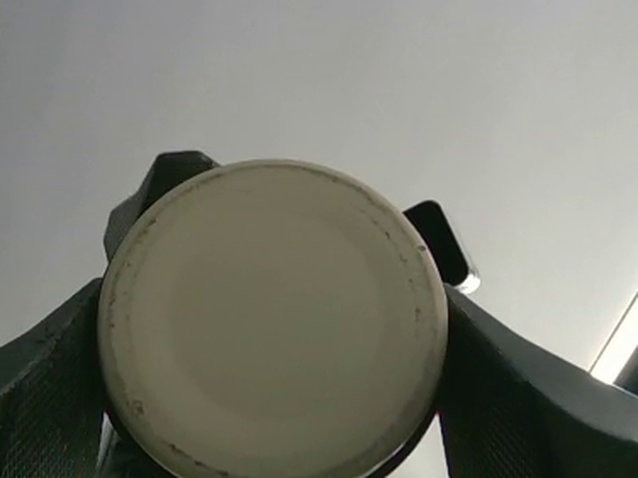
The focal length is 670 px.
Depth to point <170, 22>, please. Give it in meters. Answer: 0.631m
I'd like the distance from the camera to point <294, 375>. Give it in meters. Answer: 0.120m
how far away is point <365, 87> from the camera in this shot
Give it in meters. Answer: 0.681m
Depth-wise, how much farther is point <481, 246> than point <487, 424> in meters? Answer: 0.671m
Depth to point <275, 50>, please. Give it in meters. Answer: 0.654m
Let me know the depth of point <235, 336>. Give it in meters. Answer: 0.122m
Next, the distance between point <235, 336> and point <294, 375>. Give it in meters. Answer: 0.013m
